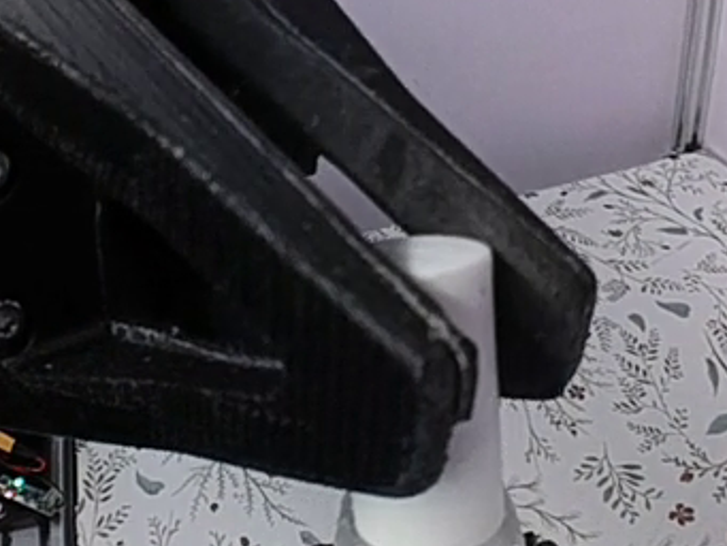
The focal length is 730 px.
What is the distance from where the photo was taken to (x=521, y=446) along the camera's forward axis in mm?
486

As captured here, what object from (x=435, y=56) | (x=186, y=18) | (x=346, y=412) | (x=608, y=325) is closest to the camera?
(x=346, y=412)

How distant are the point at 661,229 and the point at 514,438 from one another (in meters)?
0.30

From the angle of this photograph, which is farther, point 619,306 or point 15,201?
point 619,306

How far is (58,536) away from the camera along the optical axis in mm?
449

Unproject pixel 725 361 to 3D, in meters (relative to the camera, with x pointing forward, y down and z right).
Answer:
(0.520, 0.075, 0.283)

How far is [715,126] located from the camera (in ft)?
2.60

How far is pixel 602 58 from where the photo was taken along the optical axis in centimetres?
74.9

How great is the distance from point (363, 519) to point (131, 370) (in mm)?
33

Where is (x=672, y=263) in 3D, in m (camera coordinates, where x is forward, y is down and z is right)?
(0.624, -0.005, 0.282)

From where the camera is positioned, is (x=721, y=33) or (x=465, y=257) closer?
(x=465, y=257)

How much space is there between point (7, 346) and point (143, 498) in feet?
1.41

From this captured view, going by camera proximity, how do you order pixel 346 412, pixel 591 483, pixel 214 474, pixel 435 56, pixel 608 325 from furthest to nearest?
pixel 435 56, pixel 608 325, pixel 214 474, pixel 591 483, pixel 346 412

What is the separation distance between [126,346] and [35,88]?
3.5 centimetres

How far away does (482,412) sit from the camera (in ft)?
0.22

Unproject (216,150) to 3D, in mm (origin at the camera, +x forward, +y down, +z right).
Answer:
(64, -11, -13)

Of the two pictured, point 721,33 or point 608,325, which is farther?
point 721,33

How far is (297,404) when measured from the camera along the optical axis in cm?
6.7

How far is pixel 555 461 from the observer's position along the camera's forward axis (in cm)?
47.1

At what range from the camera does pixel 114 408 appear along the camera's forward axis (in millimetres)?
84

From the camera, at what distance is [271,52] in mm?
85

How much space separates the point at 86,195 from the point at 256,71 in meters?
0.03

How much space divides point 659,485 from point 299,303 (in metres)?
0.45
